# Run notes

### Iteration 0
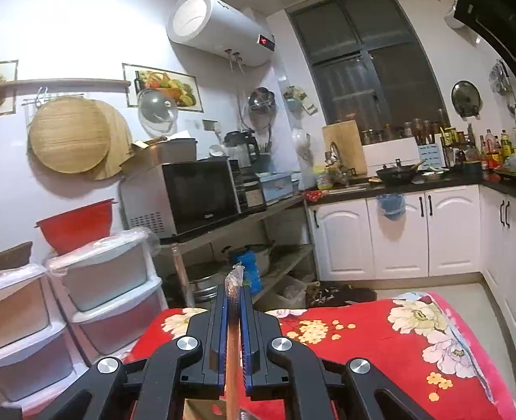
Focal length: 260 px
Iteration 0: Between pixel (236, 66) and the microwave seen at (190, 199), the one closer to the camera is the microwave seen at (190, 199).
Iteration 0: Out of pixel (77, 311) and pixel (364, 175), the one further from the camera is pixel (364, 175).

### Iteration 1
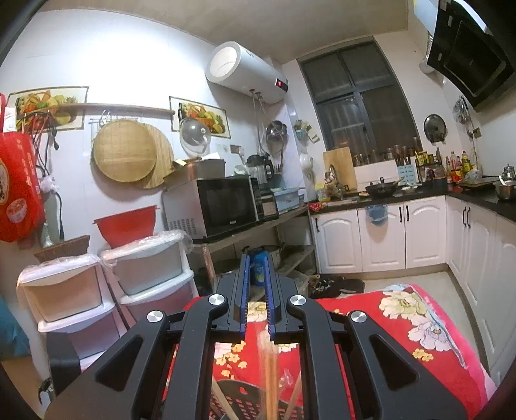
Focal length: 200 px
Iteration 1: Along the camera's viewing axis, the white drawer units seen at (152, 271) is 0.6 m out.
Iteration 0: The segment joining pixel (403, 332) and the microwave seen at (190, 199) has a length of 0.8 m.
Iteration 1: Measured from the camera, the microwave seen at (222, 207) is 0.9 m away.
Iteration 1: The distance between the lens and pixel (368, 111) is 1.8 m.
